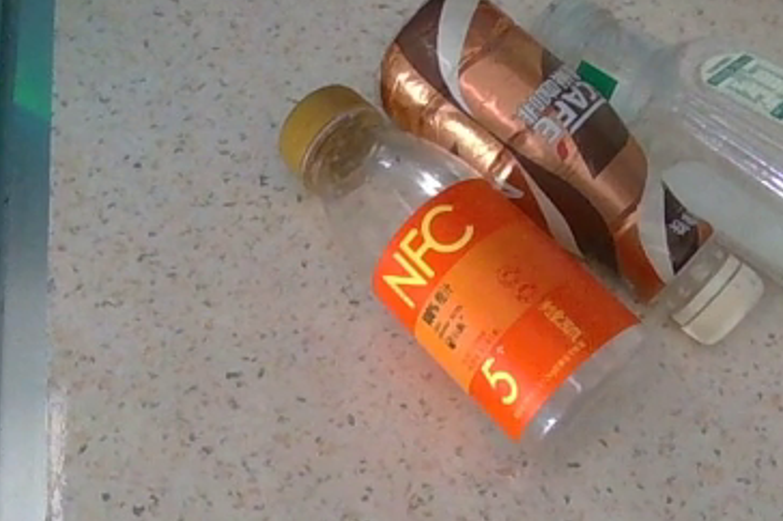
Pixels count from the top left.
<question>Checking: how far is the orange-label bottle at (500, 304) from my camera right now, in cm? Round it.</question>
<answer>~26 centimetres</answer>
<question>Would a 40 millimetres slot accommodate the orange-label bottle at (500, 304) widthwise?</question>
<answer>nope</answer>
